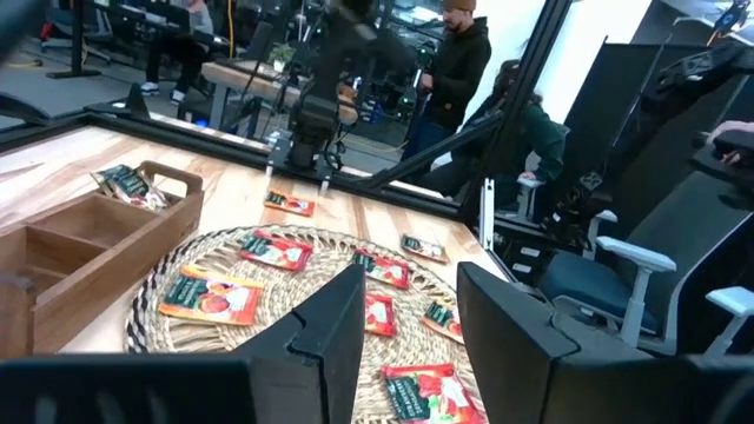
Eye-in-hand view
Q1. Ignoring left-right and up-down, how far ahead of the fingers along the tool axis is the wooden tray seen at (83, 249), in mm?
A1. 175

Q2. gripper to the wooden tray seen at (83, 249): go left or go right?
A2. left

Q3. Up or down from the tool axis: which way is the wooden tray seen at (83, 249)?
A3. down

